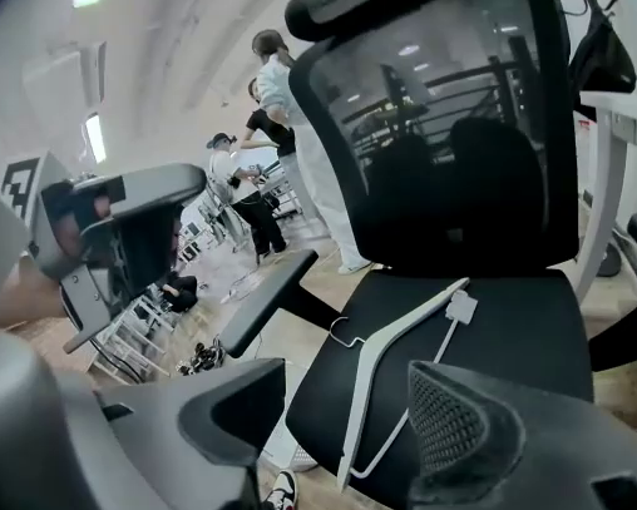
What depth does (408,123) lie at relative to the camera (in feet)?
0.915

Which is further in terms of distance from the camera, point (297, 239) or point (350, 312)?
point (297, 239)

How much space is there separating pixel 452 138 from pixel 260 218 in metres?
2.146

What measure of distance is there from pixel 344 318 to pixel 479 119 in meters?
0.456

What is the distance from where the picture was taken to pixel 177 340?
217.8 cm

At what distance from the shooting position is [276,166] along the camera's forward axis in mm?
3372

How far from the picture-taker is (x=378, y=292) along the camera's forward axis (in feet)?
1.433

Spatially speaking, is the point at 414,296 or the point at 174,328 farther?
the point at 174,328

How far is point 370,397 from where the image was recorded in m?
0.256

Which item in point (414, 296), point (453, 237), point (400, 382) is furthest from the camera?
point (414, 296)

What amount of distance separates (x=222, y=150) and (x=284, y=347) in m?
2.122

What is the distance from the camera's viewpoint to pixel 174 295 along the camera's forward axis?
2733 millimetres

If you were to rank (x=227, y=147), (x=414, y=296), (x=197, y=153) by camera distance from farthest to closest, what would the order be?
(x=197, y=153) > (x=227, y=147) > (x=414, y=296)

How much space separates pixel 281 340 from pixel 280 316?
230 millimetres

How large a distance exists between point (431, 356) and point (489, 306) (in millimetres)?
148

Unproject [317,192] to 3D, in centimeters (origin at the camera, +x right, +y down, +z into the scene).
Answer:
(-0.8, -38.1, 113.9)

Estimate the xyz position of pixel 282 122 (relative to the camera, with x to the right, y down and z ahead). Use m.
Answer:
(-0.209, -0.729, 0.946)

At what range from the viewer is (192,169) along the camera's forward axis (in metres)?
0.138

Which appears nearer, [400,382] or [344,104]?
[400,382]

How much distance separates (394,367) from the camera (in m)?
0.276

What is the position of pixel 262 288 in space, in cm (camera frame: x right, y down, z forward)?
(-10.6, 6.3, 35.4)

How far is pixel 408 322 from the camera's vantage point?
32.1 cm

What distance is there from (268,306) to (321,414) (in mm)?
213
